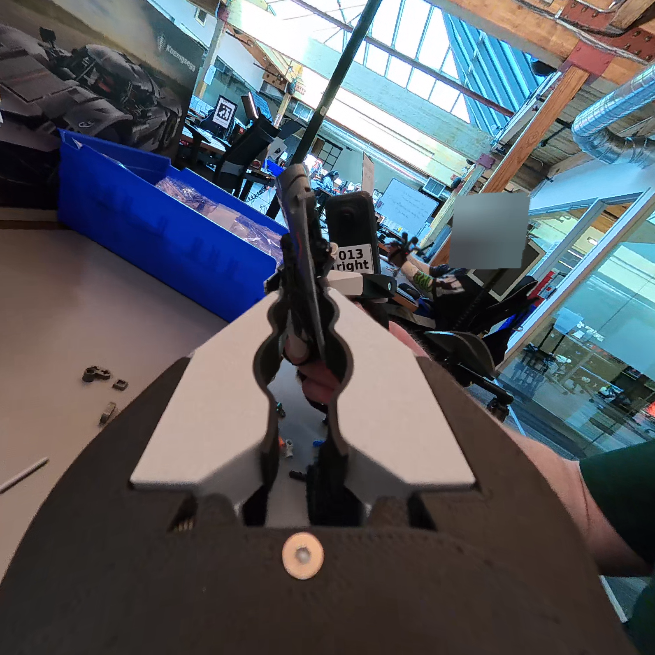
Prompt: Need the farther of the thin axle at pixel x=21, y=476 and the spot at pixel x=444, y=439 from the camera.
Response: thin axle at pixel x=21, y=476

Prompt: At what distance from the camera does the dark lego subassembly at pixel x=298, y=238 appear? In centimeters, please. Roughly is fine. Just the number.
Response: 15

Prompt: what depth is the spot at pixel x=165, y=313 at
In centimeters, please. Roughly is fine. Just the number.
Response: 35

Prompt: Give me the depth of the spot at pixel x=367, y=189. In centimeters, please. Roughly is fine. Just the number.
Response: 207

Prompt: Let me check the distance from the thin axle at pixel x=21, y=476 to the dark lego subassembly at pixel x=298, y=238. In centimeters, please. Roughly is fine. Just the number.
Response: 18

